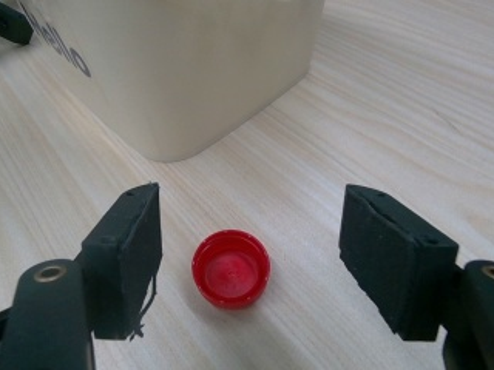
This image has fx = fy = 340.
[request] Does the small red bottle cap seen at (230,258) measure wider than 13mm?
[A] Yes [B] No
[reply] A
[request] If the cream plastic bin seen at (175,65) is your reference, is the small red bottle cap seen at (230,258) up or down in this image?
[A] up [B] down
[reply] B
